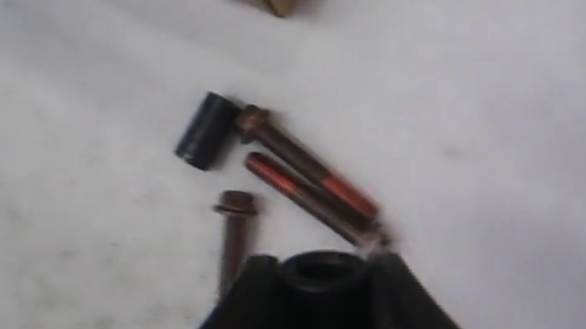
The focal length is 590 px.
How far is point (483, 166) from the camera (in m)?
0.26
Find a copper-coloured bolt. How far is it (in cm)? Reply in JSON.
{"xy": [254, 123], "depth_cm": 26.5}
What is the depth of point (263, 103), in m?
0.28
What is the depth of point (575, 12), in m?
0.26
